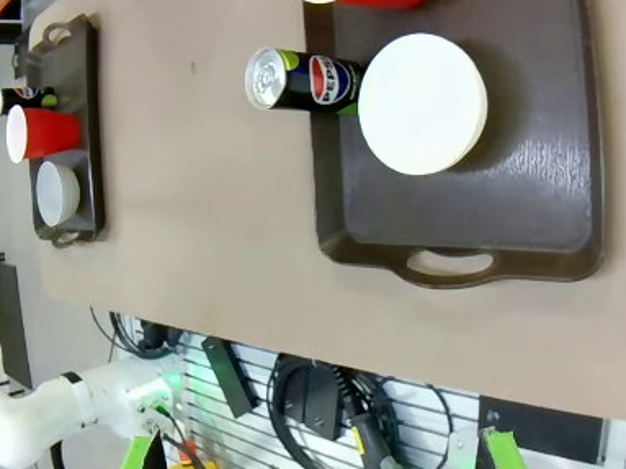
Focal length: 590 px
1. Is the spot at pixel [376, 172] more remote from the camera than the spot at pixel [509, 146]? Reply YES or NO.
YES
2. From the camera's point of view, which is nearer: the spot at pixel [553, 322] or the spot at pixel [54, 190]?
the spot at pixel [553, 322]
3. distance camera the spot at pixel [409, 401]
Looks like 75.0 centimetres.
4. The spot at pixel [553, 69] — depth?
43.6 centimetres, roughly.
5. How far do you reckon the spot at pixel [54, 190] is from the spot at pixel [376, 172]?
Straight line: 64.9 centimetres.
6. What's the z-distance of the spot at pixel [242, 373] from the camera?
Roughly 97.5 centimetres.
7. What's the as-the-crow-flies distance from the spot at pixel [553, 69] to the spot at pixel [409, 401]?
Just about 47.6 centimetres.
